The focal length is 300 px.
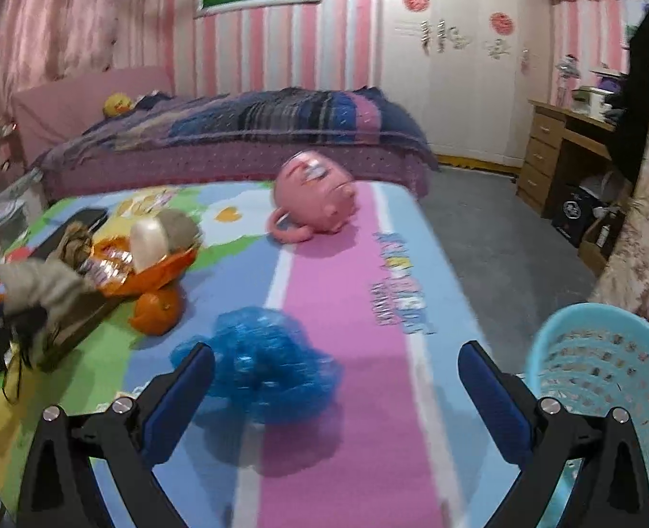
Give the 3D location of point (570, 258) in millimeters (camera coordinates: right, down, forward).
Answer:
(1296, -22, 1161)

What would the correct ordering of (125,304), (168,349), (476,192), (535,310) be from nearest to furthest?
(168,349) < (125,304) < (535,310) < (476,192)

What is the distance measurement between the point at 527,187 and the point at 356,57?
1.956 metres

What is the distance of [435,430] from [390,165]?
3.158ft

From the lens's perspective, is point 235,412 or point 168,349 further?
point 168,349

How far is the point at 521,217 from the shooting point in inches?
59.85

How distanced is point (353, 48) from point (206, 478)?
3087 millimetres

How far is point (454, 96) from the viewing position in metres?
1.947

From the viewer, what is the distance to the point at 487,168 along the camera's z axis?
7.358 feet

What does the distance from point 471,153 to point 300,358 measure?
8.601 feet

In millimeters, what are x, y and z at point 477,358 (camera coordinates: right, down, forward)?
(55, 35, 94)

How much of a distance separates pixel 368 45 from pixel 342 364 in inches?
118.45

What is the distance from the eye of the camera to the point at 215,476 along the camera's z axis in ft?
0.401

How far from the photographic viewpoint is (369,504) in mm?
111

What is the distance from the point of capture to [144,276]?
20.2cm

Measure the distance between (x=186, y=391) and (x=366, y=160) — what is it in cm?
100.5

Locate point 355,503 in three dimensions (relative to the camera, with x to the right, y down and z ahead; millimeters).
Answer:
(14, 121, 113)

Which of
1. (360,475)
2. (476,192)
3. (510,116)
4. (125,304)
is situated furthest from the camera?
(510,116)

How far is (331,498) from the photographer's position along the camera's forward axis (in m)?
0.115

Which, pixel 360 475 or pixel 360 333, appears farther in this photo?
pixel 360 333

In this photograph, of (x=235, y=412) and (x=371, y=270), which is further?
(x=371, y=270)

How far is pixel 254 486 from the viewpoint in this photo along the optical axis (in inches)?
4.72

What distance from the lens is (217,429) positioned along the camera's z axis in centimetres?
14.7
